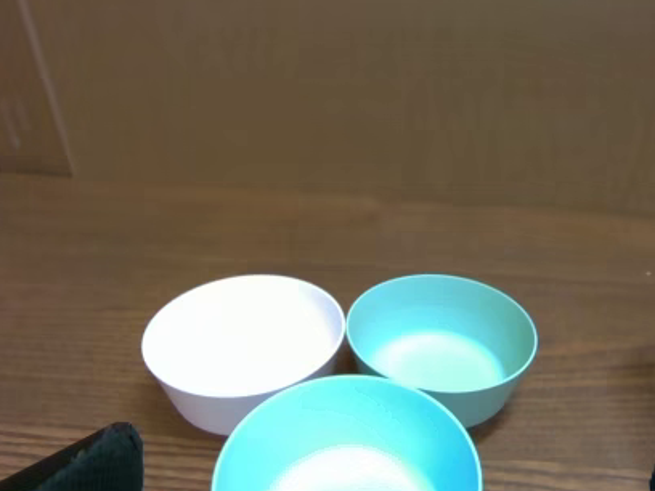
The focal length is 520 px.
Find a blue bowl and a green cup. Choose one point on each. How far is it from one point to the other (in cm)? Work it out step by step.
Blue bowl: at (345, 475), depth ≈ 27.8 cm
Green cup: at (442, 334), depth ≈ 38.6 cm
Difference across the image ≈ 8.6 cm
Depth difference = 38.6 − 27.8 = 10.8 cm
Total distance = √(difference across the image² + depth difference²) = √(8.6² + 10.8²) = 13.8 cm
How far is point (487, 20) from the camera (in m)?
0.518
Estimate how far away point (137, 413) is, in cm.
31.8
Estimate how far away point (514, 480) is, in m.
0.289
